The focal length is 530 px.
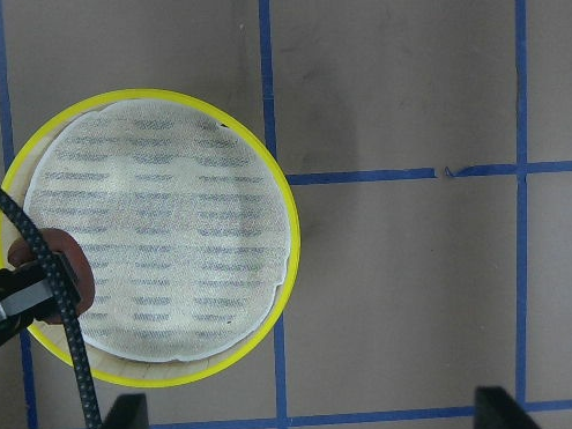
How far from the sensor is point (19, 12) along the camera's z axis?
18.65 inches

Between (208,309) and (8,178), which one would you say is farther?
(208,309)

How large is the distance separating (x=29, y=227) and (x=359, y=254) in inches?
12.39

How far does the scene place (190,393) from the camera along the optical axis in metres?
0.526

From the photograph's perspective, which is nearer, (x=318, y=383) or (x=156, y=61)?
(x=156, y=61)

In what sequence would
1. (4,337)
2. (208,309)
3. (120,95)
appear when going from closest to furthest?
(4,337)
(120,95)
(208,309)

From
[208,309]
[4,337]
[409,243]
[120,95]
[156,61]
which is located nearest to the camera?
[4,337]

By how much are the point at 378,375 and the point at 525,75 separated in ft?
1.047

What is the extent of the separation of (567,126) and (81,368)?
0.469 m

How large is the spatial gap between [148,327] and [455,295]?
0.958 feet

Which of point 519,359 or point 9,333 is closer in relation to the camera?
point 9,333

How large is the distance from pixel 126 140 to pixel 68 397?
0.906 feet

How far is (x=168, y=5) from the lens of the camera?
0.480 metres

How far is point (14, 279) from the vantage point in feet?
0.914

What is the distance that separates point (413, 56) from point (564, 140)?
16.6 centimetres

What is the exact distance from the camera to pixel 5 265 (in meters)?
0.394

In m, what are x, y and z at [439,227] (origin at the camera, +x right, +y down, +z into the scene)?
(0.148, 0.012, 0.518)

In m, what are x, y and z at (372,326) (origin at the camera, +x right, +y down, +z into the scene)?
(0.084, 0.109, 0.527)

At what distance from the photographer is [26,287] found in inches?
10.67

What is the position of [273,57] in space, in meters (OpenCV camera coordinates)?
(-0.012, -0.145, 0.490)

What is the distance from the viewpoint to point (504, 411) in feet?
0.434

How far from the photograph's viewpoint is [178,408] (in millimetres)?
527

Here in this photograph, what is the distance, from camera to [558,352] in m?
0.539
